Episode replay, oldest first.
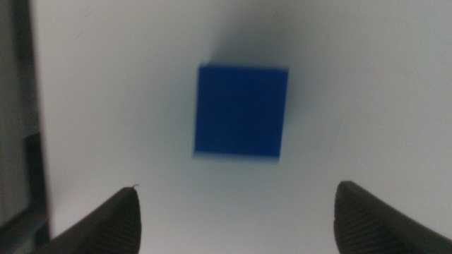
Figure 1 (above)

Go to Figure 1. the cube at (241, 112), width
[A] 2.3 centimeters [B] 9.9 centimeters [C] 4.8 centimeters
C
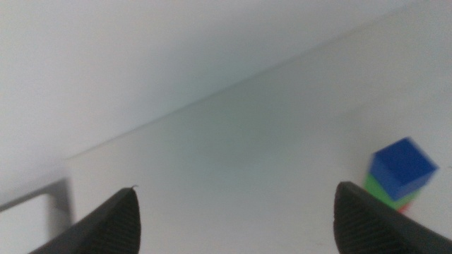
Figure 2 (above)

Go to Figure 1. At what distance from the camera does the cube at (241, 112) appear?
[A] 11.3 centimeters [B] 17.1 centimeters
B
